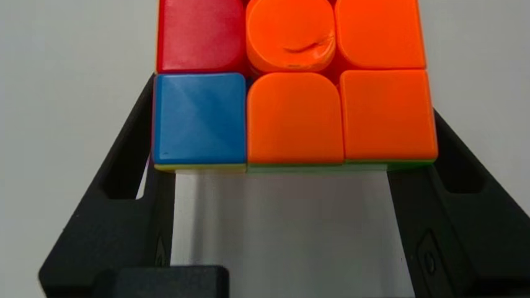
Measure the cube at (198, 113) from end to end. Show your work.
Real size: about 2.0 cm
Endpoints: (198, 74), (198, 168)
Size in pixels = 168 - 74 = 94 px
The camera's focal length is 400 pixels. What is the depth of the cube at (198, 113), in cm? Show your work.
Distance = focal length * real size / size in pixels = 400 * 2.0 / 94 = 8.5 cm
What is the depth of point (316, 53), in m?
0.089
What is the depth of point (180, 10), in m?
0.092
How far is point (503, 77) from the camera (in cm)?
15.6
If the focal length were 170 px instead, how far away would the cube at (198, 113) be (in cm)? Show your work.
Distance = focal length * real size / size in pixels = 170 * 2.0 / 94 = 3.6 cm
